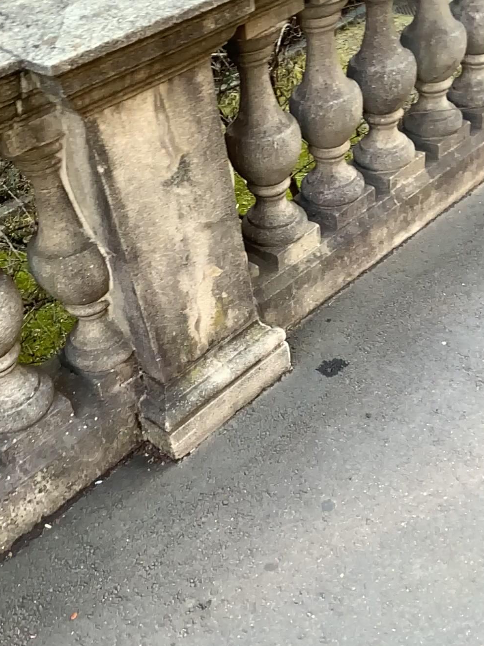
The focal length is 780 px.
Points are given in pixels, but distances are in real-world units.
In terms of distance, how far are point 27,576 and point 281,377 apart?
2.60 feet

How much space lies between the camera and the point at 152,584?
1669 mm

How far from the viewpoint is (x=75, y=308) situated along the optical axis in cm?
171

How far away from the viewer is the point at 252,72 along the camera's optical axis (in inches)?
72.6

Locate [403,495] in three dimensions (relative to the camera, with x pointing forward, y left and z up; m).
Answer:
(1.78, -0.36, -0.38)

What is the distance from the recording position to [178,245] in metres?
1.73

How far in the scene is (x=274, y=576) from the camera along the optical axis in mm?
1652

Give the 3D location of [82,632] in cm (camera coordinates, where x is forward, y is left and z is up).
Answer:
(160, 32, -62)

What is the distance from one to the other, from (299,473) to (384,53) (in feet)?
3.90

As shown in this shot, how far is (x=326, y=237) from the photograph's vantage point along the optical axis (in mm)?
2264

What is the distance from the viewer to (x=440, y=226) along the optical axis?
2.59 m

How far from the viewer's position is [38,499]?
5.85 feet

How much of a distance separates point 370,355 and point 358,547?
0.60 metres

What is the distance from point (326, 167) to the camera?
218 cm

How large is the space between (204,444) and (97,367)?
33 cm

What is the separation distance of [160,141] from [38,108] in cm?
29

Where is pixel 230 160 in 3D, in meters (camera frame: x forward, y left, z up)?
(1.98, 0.03, 0.42)

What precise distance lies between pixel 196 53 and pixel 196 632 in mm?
1147
